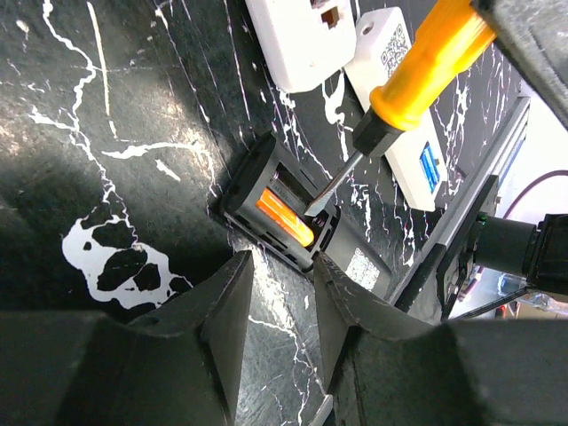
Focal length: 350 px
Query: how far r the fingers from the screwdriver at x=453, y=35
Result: 4.0 inches
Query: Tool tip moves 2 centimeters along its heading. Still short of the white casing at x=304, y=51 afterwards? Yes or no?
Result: yes
